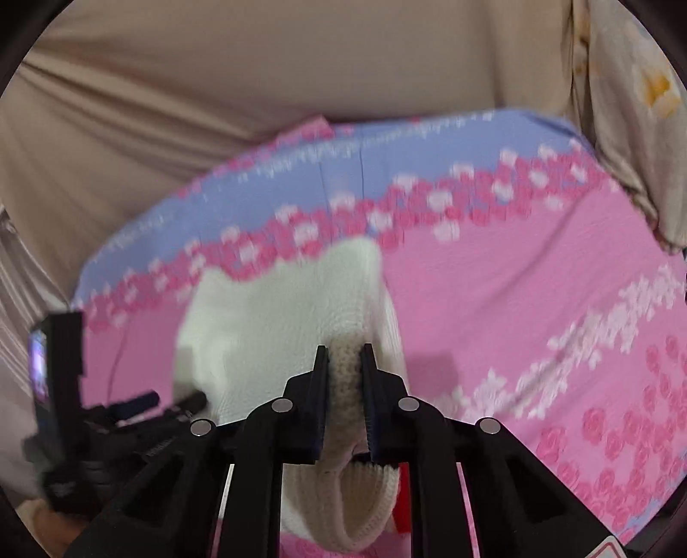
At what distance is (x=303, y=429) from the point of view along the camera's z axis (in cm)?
7.5

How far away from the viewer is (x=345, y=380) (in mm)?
114

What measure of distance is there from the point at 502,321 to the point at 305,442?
23.7cm

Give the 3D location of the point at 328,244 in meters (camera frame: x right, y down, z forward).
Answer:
(-0.020, -0.058, 0.339)

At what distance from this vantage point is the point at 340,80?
0.40m

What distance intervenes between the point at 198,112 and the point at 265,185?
0.772ft

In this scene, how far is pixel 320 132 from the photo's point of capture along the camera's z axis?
482mm

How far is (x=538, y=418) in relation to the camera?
18.8 centimetres

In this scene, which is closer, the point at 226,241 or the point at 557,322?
the point at 557,322

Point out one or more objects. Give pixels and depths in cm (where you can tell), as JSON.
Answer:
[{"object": "sheet", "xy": [536, 300], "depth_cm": 23.8}, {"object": "pale floral cloth", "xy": [636, 98]}, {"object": "cream knitted garment", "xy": [274, 335]}]

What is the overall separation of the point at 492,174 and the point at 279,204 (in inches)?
13.47

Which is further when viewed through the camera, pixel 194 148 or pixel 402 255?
pixel 194 148

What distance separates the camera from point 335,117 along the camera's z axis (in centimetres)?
47.6

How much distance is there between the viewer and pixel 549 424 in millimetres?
181

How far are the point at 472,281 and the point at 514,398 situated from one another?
0.431ft

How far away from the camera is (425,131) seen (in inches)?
16.31

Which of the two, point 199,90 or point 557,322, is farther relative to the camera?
point 199,90

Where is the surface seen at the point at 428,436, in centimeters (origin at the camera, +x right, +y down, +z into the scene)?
(2.4, 4.2, 6.5)
